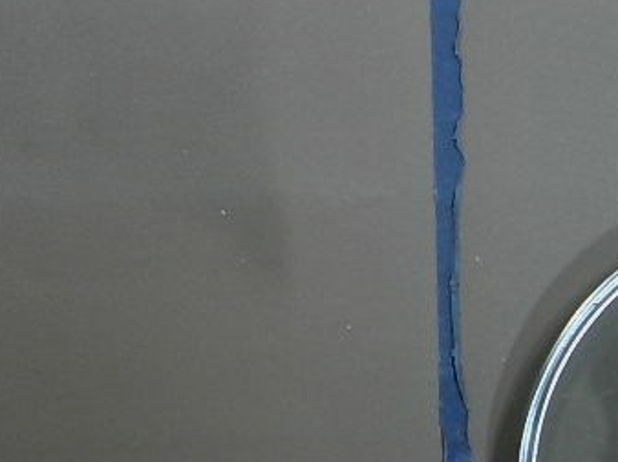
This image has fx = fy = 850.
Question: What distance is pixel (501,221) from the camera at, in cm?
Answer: 26.3 cm

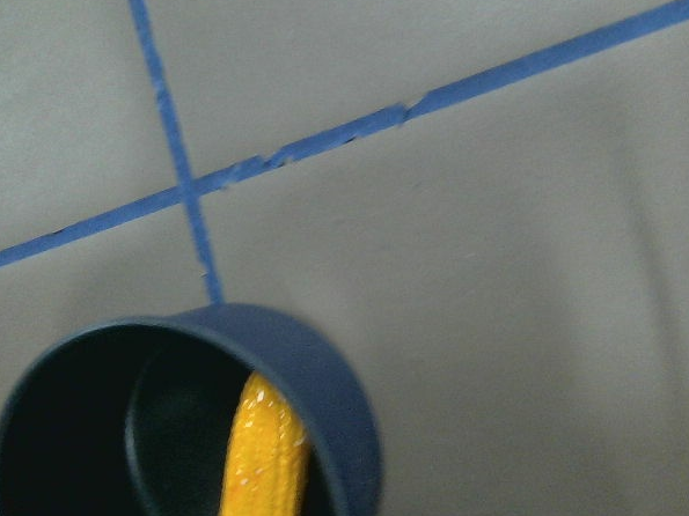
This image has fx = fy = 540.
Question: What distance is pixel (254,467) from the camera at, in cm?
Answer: 26.4 cm

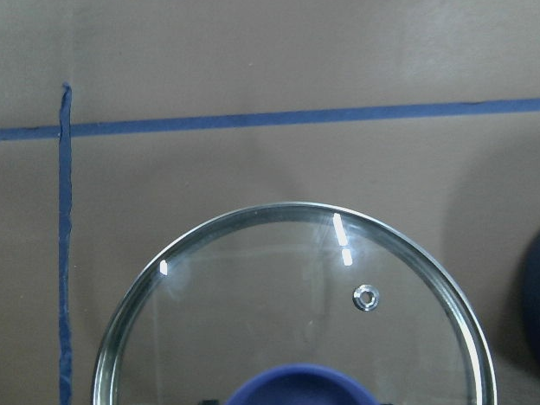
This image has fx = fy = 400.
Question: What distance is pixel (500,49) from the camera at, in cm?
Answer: 30.0 cm

